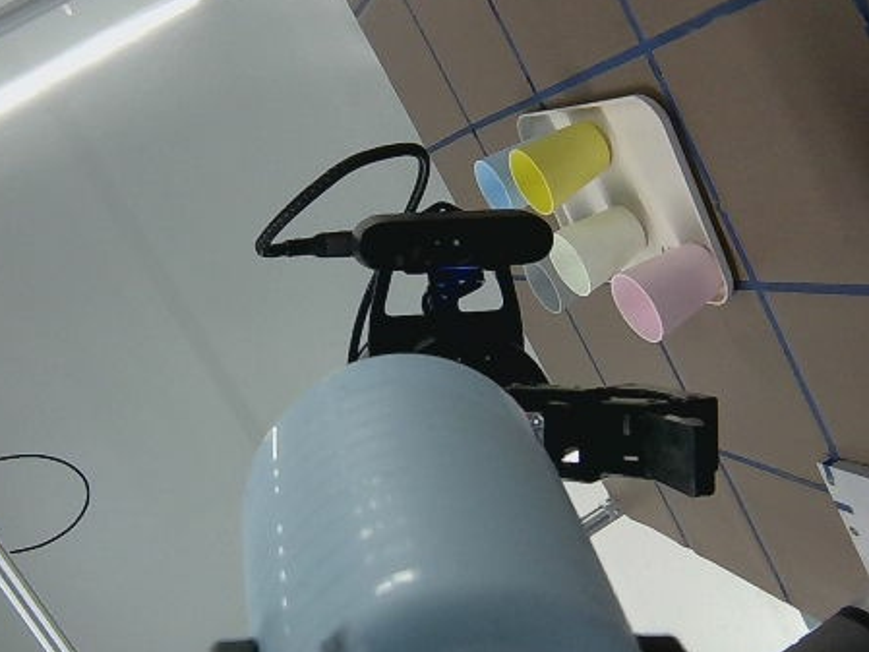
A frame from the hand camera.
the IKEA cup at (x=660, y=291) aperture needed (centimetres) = 6.4
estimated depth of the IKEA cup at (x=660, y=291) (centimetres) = 84.2
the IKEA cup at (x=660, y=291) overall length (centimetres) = 10.2
